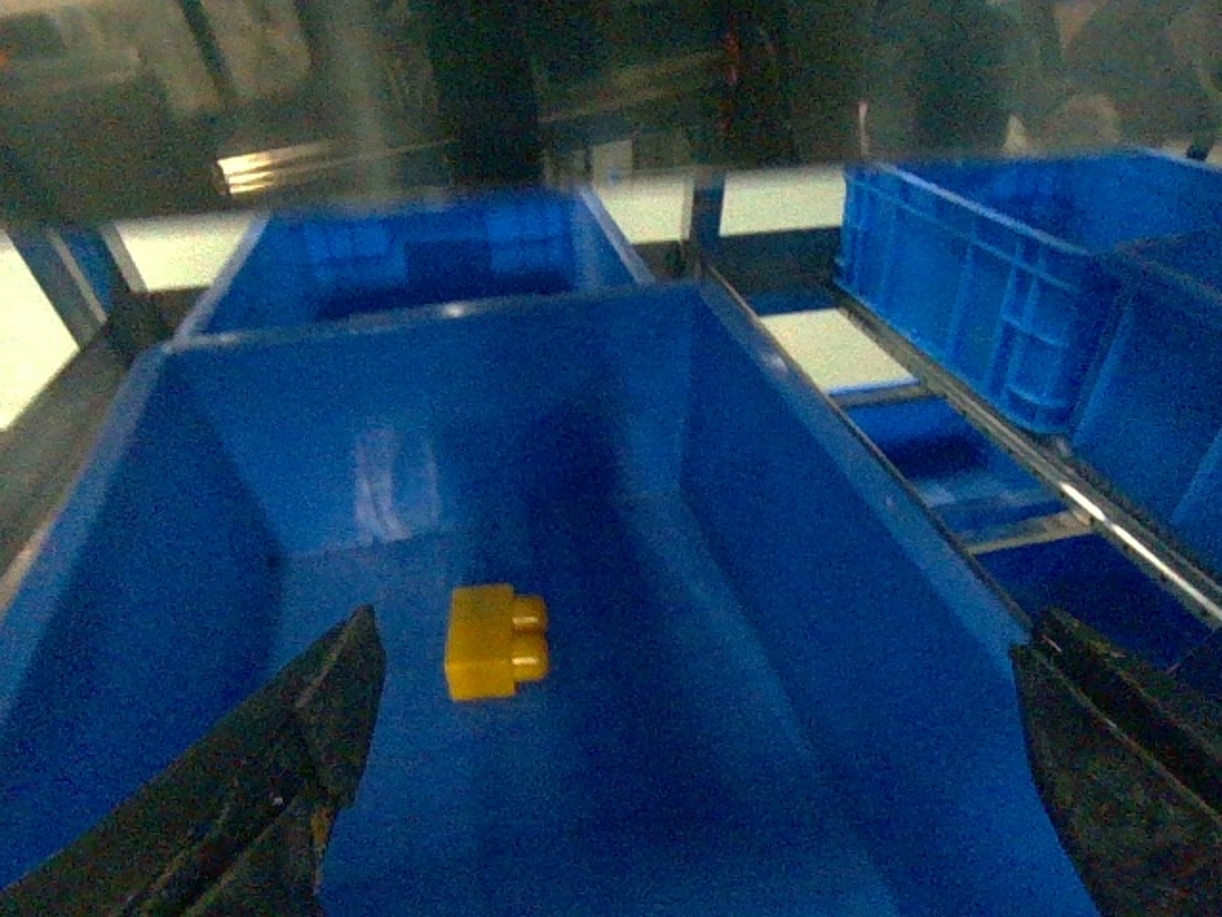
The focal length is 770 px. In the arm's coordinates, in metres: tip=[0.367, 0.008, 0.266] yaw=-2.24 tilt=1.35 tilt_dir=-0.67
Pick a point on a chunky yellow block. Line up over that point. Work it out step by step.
Chunky yellow block: at (495, 640)
Going straight down, the gripper lands: below the image
Gap right in the image ≈ -0.088 m
Gap up in the image ≈ 0.213 m
Image right, in the arm's axes = (cos(yaw), sin(yaw)) = (cos(-2.24), sin(-2.24)) = (-0.620, -0.784)
Image up, in the arm's axes = (-sin(yaw), cos(yaw)) = (0.784, -0.620)
Move = gap right × image right + gap up × image up = -0.088 × (-0.620, -0.784) + 0.213 × (0.784, -0.620) = (0.222, -0.063) m
Goal = tip + move = (0.367, 0.008) + (0.222, -0.063) = (0.589, -0.055) m
Length of the move = √(0.222² + (-0.063)²) = 0.231 m
Already lined up (within 0.02 m)? 0.231 ≥ 0.02, so no
